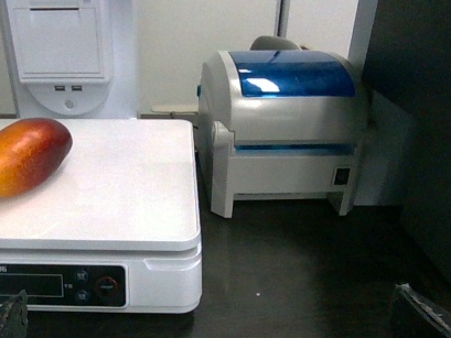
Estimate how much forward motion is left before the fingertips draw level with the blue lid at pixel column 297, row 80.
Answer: The blue lid at pixel column 297, row 80 lies ahead of the gripper tips, along the gripper axis, by 41.5 centimetres.
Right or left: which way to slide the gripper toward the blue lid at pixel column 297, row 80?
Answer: In the photo, the blue lid at pixel column 297, row 80 is found to the right of the gripper.
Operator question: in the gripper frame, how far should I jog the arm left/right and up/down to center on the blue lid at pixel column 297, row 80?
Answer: In gripper coordinates, pointing the fingers straight at the blue lid at pixel column 297, row 80 calls for a shift of 13.0 centimetres right and 5.3 centimetres down.
